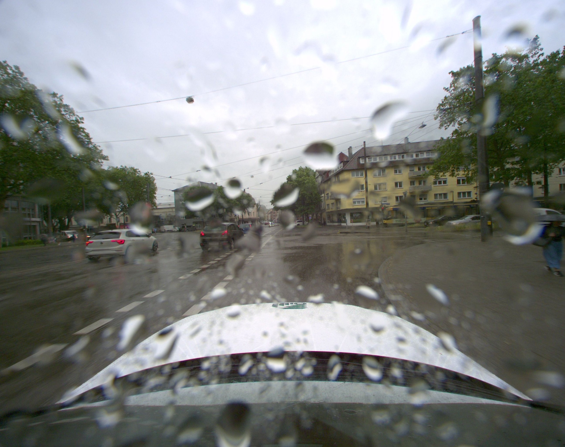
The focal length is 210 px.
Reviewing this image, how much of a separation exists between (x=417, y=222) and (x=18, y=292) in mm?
36409

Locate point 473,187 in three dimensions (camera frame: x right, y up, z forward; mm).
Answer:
(34880, 6366, 39360)

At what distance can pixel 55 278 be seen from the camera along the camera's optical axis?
6453 millimetres

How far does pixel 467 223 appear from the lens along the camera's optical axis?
20752mm

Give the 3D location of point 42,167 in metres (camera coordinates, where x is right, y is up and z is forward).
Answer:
(-27.60, 6.15, 23.90)

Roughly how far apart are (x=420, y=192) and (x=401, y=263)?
41.0 meters

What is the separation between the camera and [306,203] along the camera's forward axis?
1954 inches

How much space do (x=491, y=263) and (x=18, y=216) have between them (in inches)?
2241

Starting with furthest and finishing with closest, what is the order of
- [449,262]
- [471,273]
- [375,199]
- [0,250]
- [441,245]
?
[375,199] → [0,250] → [441,245] → [449,262] → [471,273]

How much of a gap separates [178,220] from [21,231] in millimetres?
41532

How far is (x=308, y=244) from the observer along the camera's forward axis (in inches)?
550

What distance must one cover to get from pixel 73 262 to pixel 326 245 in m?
12.2

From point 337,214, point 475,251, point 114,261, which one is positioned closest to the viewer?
point 475,251

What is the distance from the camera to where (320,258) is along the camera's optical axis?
8.68m

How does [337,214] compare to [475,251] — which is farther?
[337,214]

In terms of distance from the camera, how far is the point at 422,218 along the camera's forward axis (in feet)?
101

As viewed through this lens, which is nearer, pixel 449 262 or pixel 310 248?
pixel 449 262

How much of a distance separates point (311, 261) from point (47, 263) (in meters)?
12.4

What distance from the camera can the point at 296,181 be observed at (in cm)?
4880

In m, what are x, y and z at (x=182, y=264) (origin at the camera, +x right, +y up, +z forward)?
(-4.00, -1.60, 8.12)

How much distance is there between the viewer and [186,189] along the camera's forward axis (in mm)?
63083

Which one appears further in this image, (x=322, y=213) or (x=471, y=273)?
(x=322, y=213)

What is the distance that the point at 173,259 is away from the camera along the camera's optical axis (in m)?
9.32
